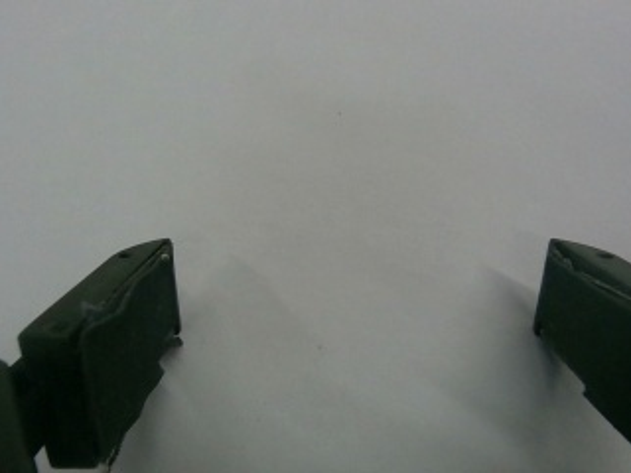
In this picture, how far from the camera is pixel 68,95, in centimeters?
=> 13.7
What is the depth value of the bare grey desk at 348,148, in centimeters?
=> 12.6
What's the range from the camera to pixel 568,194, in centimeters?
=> 11.9
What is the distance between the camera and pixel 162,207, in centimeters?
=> 11.7
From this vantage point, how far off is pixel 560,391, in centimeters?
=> 9.4
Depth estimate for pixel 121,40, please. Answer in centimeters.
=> 15.0
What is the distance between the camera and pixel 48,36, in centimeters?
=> 15.1
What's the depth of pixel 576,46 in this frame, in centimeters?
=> 14.8
